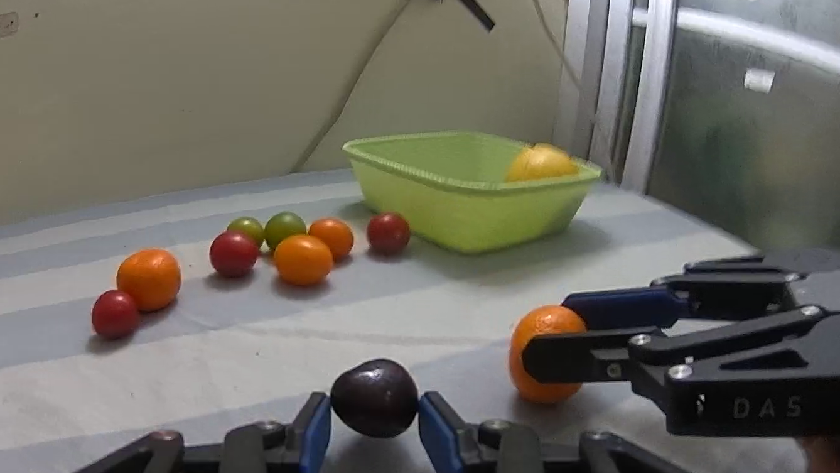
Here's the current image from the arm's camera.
[request] In the real world, how wide is the dark plum?
[reply] 2.7 cm
[request] Distance between the striped cloth at (25, 403) and the dark plum at (374, 397) please
[reply] 17.2 cm
[request] Which one is more in the foreground, the striped cloth or the dark plum?
[reply] the dark plum
